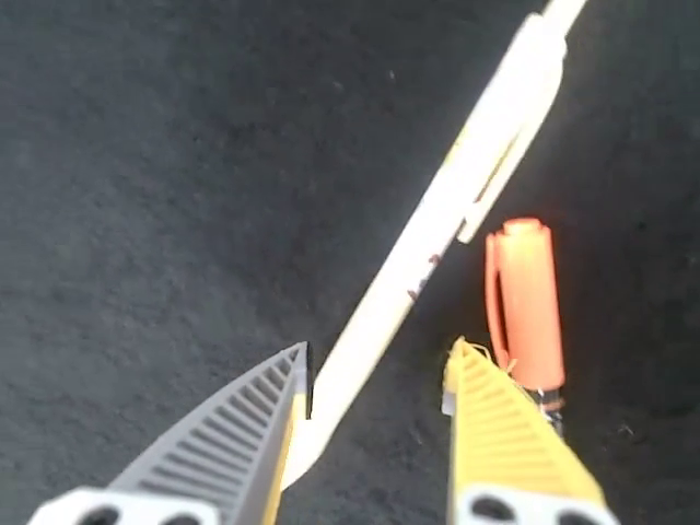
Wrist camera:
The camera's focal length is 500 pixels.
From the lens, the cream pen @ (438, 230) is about 13 centimeters away.
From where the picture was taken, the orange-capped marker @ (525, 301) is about 13 centimeters away.
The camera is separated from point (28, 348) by 16 centimeters.
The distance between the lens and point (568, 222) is 13 centimeters.
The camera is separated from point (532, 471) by 8 centimeters.
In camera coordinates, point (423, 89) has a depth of 13 centimeters.
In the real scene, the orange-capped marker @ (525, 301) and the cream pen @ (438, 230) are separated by 3 centimeters, point to point.
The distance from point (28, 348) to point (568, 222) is 16 centimeters.
